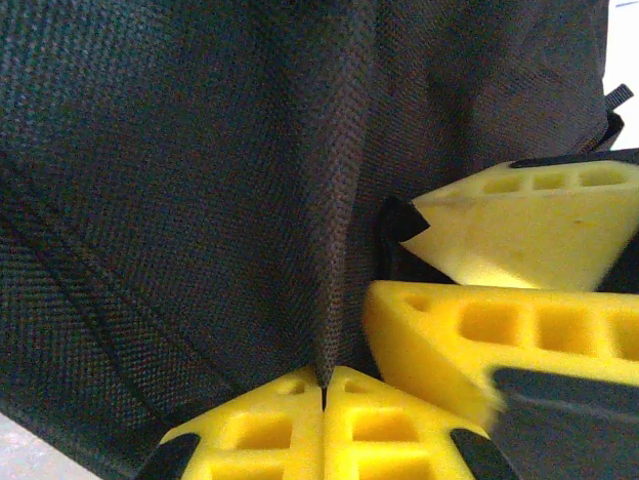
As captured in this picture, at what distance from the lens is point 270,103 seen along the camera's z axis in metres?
0.077

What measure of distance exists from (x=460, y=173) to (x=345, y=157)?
0.064 m

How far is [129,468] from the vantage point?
0.266ft

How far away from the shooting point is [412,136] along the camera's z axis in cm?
10.5

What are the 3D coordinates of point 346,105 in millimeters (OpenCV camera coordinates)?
(5, -24, 73)

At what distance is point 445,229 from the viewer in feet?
0.371

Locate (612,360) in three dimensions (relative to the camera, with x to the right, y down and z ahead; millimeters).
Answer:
(45, 18, 61)

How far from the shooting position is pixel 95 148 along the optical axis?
6.7 centimetres

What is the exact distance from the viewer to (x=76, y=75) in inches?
2.48

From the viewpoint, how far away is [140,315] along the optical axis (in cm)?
7.6

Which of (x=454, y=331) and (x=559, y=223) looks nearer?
(x=454, y=331)

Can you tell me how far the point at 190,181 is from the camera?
0.255 feet

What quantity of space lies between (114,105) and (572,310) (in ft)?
0.282

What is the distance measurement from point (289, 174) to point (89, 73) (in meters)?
0.038

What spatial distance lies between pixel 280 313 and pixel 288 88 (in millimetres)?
48

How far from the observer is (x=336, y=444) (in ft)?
0.198

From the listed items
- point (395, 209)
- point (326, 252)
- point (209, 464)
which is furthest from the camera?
point (395, 209)

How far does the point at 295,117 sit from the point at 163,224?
0.032 m

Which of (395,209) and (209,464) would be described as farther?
(395,209)

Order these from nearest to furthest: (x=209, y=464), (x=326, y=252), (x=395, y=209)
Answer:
(x=209, y=464), (x=326, y=252), (x=395, y=209)

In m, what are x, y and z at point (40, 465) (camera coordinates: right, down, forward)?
(-0.078, 0.063, 0.112)

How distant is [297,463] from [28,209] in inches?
2.21

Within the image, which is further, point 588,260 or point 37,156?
point 588,260
